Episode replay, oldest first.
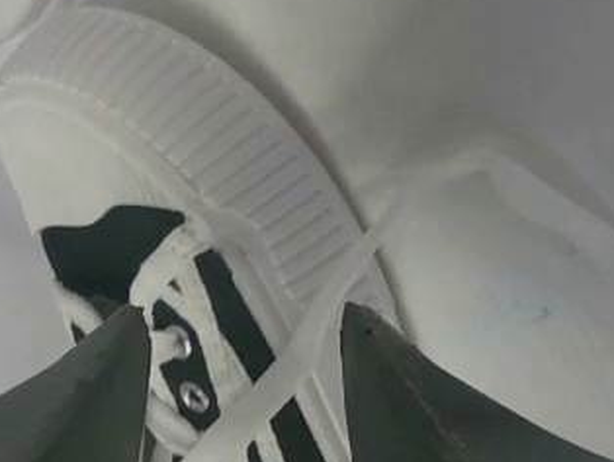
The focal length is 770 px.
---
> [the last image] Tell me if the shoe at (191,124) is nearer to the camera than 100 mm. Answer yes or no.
No.
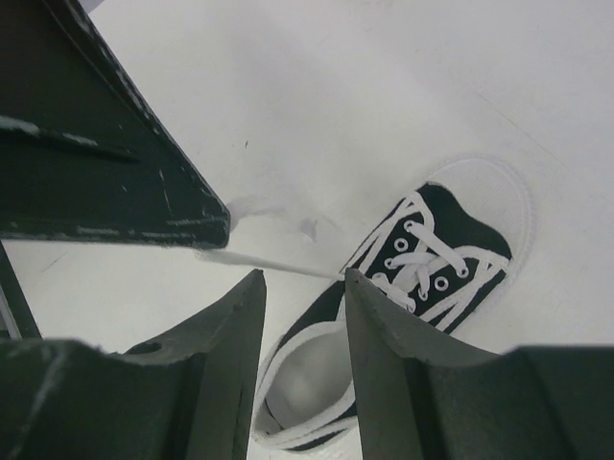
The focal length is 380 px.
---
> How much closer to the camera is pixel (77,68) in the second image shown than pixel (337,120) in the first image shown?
87 mm.
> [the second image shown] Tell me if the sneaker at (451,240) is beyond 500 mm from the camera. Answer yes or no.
No.
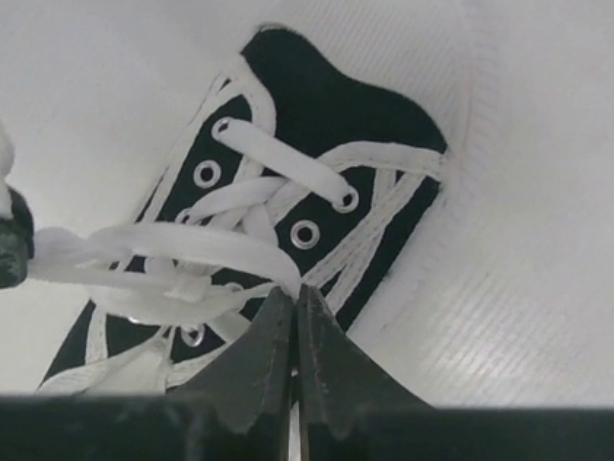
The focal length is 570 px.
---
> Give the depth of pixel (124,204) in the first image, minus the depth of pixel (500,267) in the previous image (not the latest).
-54 mm.
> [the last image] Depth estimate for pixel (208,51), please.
225 mm.
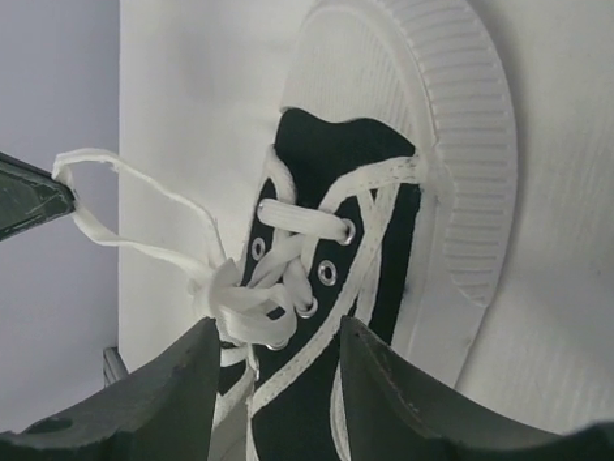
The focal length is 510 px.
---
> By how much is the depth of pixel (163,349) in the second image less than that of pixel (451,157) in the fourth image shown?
73 mm.
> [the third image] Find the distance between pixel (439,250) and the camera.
214 mm.
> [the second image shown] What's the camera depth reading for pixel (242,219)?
332 mm.
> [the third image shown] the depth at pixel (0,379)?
239 mm.
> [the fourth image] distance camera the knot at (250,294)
172 mm.
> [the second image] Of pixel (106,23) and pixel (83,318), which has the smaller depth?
Pixel (83,318).
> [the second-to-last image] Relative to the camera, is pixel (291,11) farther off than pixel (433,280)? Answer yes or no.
No.
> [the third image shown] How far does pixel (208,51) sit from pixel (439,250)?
119 mm.
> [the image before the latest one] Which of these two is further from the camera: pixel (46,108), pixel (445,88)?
Pixel (46,108).
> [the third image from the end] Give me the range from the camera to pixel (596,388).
31 mm.
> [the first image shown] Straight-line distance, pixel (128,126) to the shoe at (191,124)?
14 mm.
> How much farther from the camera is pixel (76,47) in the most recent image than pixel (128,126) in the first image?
437 mm.
